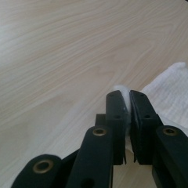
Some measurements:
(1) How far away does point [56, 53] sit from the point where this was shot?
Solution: Somewhere near 9.7 in.
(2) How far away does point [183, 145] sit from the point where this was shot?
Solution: Somewhere near 2.3 in.
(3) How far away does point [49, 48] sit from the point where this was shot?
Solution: Somewhere near 9.8 in.
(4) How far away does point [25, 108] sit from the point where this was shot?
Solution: Somewhere near 7.4 in.
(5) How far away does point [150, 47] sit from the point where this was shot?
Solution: Somewhere near 12.0 in.
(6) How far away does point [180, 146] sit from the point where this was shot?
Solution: Somewhere near 2.3 in.
